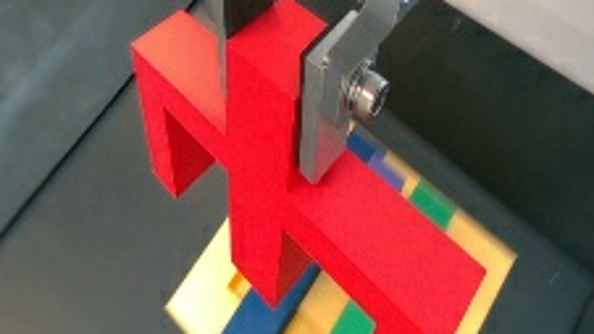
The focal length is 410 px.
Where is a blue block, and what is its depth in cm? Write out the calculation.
Location: (256, 327)
Edges: (247, 298), (287, 322)
Size in the image = √((287 − 247)² + (322 − 298)²) = 47 px
True size ≈ 3.8 cm
Depth = focal length × true size ÷ size in the image = 410 × 3.8 ÷ 47 = 33.1 cm
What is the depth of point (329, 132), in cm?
12.8
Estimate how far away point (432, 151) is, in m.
0.474
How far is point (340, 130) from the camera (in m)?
0.131
